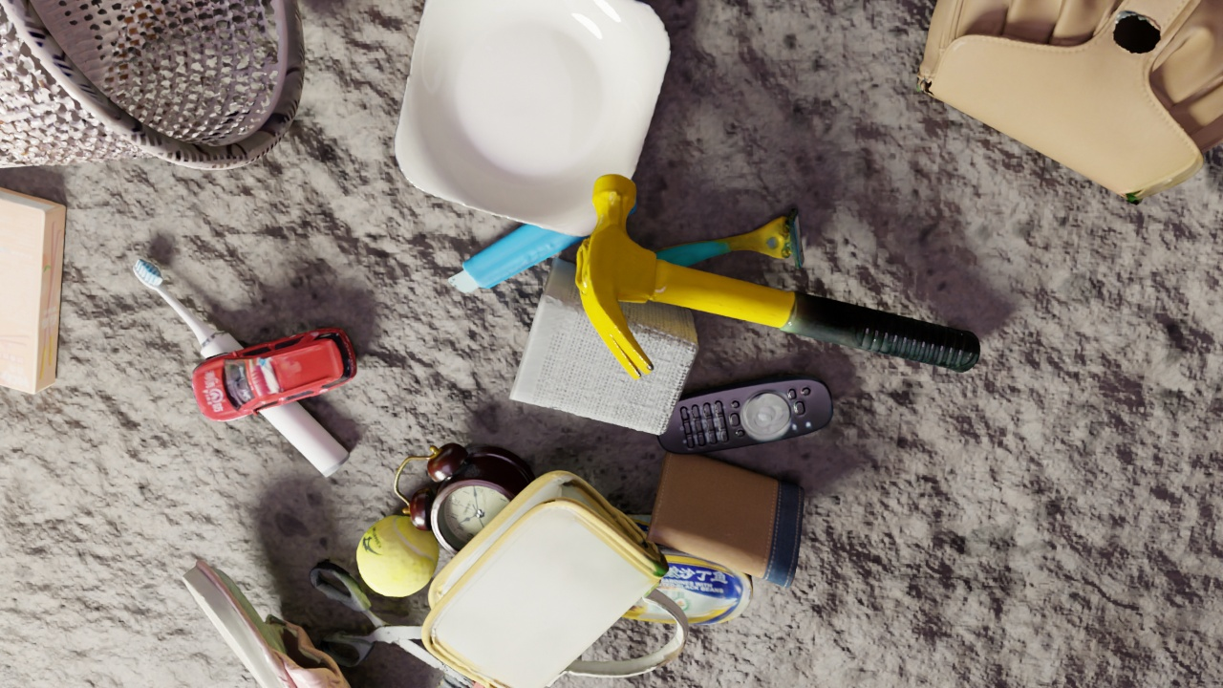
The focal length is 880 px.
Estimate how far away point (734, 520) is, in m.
0.658
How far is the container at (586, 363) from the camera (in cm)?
63.5
